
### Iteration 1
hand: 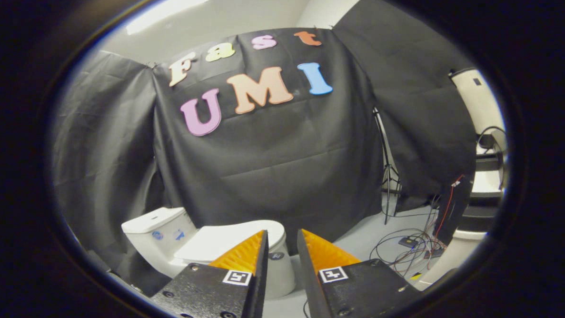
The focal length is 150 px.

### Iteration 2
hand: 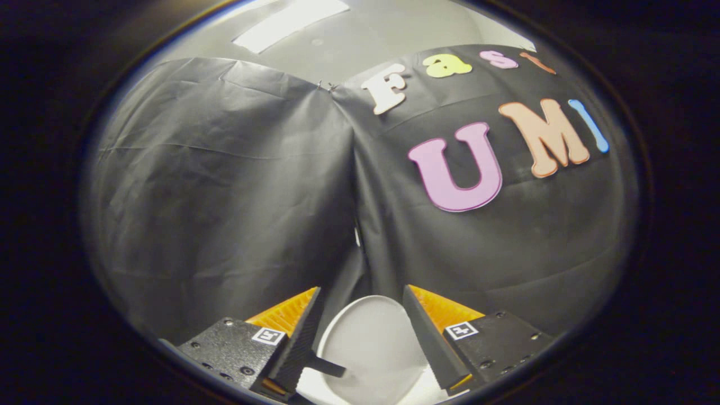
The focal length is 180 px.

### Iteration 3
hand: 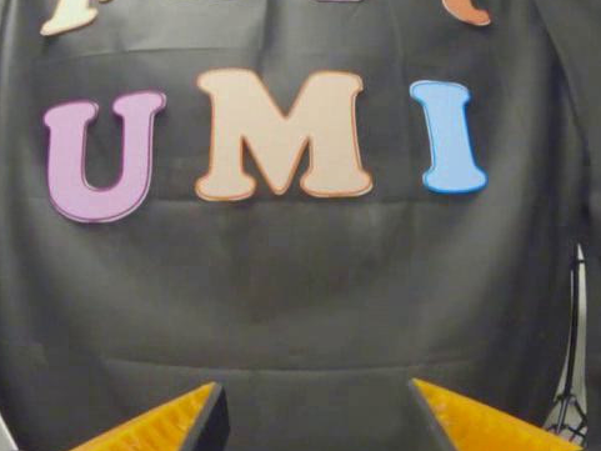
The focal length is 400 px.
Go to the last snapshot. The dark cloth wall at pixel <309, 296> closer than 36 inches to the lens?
Yes
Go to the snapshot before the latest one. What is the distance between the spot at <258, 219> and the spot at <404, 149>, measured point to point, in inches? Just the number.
23.9
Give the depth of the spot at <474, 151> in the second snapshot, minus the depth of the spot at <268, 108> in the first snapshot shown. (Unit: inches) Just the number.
-12.5
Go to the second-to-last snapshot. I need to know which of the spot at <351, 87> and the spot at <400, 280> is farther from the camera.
spot at <351, 87>
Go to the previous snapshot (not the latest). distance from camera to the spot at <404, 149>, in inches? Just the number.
27.5
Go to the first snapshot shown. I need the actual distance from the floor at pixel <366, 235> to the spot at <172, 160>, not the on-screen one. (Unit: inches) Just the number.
50.5
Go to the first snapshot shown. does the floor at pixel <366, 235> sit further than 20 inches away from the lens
Yes
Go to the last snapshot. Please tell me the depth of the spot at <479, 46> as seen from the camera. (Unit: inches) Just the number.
34.8
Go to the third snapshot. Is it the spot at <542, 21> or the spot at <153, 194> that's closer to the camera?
spot at <153, 194>
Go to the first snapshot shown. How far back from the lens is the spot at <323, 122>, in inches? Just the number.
31.7
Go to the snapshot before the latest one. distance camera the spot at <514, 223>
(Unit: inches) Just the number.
15.5
